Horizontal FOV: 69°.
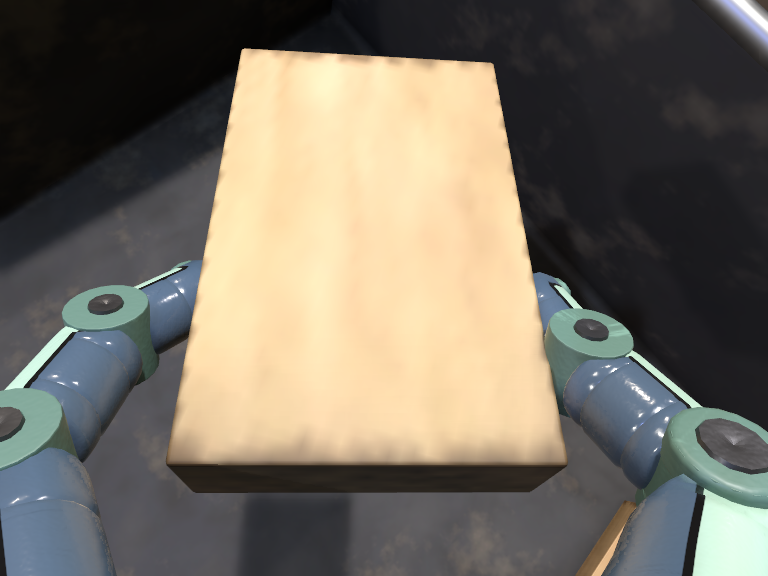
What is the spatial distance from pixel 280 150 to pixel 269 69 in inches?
0.84

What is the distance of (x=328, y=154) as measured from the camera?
0.095 meters

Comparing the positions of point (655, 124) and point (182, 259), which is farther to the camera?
point (182, 259)

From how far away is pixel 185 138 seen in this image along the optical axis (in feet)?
1.169

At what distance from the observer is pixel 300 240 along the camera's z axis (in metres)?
0.085

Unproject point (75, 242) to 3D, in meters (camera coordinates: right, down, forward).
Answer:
(-0.184, -0.027, 0.334)

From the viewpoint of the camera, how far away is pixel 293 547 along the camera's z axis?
30.1 centimetres

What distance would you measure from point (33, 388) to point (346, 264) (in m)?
0.042

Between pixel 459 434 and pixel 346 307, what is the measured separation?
2.3cm

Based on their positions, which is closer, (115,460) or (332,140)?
(332,140)

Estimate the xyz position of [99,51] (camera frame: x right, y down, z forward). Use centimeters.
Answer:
(-14.7, -12.2, 28.8)

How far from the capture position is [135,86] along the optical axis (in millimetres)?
324

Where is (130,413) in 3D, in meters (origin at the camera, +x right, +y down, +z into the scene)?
(-0.142, 0.070, 0.312)

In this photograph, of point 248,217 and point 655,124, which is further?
point 655,124

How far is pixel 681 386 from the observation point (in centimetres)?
33.6

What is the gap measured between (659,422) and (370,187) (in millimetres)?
54

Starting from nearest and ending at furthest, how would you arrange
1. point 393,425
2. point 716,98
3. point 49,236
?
point 393,425, point 716,98, point 49,236

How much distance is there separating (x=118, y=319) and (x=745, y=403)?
0.325m

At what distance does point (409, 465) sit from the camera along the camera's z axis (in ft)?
0.227

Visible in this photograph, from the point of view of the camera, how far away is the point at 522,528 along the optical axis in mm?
313

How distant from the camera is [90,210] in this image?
1.113 feet

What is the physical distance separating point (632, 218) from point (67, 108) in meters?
0.303

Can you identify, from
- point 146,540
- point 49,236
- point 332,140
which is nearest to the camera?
point 332,140
